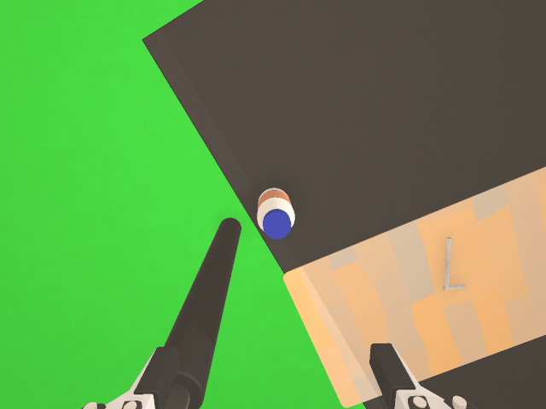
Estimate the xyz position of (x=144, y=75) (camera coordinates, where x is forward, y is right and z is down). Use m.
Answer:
(1.108, -0.462, -0.466)

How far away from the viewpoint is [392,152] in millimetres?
407

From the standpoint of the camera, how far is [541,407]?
1.694 feet

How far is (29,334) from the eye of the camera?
1.34m

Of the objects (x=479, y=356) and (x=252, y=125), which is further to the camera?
(x=479, y=356)

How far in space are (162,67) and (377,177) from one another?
30.7 cm

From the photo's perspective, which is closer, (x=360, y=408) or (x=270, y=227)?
(x=270, y=227)

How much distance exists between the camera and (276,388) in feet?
4.75

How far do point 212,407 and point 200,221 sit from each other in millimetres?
926

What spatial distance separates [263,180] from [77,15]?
43.72 inches

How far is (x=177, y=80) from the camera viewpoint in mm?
378

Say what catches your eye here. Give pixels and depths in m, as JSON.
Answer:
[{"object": "bottle", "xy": [275, 213], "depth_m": 0.319}, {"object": "hex key", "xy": [448, 267], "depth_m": 0.441}]

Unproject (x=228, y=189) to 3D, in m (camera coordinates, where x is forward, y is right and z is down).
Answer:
(1.216, -0.177, -0.059)

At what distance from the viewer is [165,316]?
134.1cm

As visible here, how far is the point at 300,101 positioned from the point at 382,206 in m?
0.18

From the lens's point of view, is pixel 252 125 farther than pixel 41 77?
No

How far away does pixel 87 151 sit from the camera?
116.5 cm

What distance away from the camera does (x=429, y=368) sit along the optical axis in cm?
48.9
